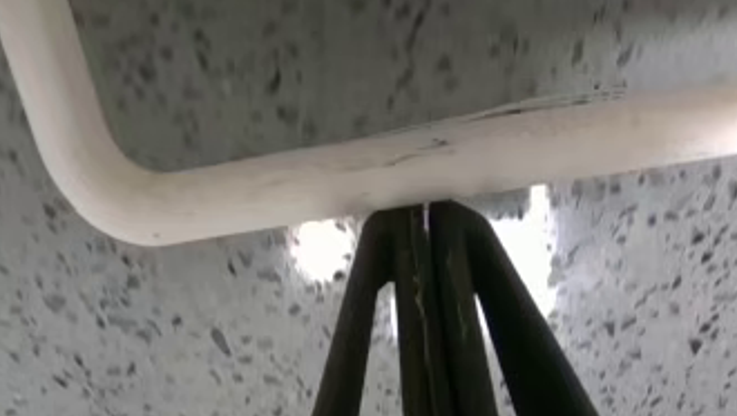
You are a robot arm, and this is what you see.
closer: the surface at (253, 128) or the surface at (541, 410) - the surface at (541, 410)
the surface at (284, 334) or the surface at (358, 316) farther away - the surface at (284, 334)
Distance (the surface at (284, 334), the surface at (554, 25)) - 8.9 cm
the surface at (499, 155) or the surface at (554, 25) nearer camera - the surface at (499, 155)
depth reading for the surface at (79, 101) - 12.1 cm
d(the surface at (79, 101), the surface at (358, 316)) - 6.0 cm
